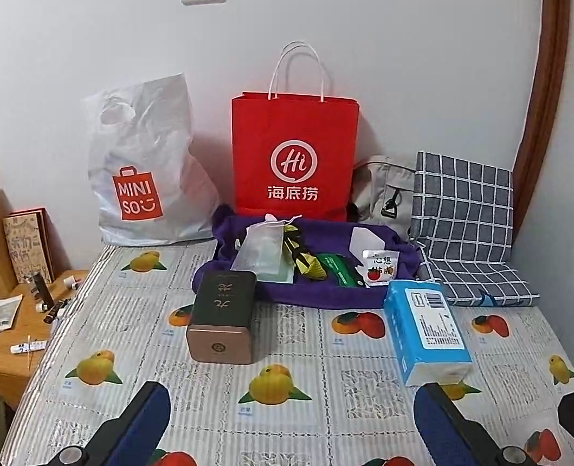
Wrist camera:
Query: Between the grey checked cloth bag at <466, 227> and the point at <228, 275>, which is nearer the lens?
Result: point at <228, 275>
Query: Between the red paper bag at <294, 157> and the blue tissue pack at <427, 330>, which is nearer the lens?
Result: blue tissue pack
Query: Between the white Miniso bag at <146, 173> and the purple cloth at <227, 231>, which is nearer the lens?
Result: white Miniso bag
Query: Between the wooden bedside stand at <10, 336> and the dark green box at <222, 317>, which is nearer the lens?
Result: dark green box
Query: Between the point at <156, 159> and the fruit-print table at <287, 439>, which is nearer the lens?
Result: fruit-print table at <287, 439>
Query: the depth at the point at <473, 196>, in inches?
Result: 24.2
